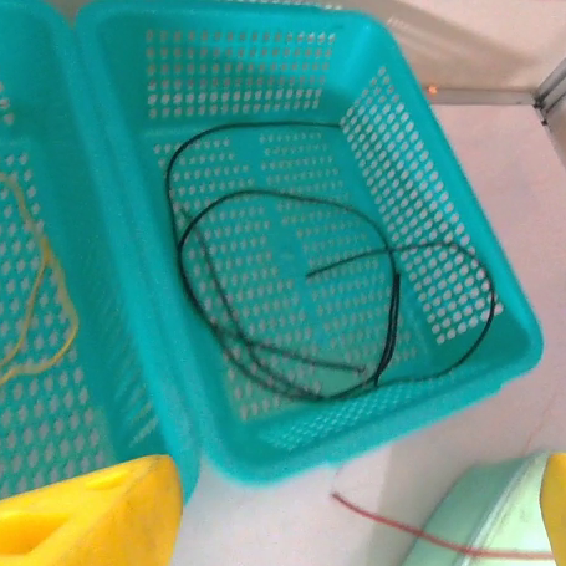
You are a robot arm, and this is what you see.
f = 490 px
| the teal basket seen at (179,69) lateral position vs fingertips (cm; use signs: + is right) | -14.6 |
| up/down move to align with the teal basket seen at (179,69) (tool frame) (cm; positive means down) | -6.9 |
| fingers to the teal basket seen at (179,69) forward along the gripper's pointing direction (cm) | 37.0 |
